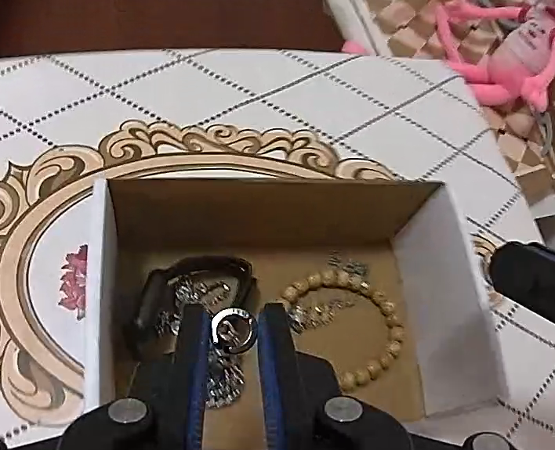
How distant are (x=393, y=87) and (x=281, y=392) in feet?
1.11

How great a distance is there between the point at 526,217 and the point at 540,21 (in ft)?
1.67

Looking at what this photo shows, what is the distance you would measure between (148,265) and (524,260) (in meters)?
0.19

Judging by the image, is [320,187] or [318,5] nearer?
[320,187]

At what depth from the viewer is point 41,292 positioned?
0.24 metres

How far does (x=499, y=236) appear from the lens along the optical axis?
13.09 inches

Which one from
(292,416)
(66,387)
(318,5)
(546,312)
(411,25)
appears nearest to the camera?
(292,416)

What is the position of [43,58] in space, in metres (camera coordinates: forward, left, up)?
(0.311, 0.172, 0.123)

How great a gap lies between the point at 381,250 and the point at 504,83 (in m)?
0.59

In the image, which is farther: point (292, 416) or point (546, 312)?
point (546, 312)

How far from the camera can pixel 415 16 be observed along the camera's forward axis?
30.97 inches

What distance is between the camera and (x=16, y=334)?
22.6 cm

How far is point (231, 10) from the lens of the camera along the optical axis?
1.07m

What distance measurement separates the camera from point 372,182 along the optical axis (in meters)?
0.24

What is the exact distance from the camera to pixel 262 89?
343 mm

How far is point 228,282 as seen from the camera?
264mm

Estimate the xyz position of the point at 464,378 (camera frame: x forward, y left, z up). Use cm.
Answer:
(22.7, -9.7, -8.0)

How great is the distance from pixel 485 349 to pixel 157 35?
0.97 m

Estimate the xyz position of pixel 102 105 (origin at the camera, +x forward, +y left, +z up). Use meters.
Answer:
(0.305, 0.118, 0.081)

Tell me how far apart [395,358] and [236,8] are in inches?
40.09

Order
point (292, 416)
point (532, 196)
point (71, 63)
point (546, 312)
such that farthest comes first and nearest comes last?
point (532, 196) > point (71, 63) > point (546, 312) > point (292, 416)

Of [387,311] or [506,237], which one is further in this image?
[506,237]

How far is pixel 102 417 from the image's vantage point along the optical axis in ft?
0.24
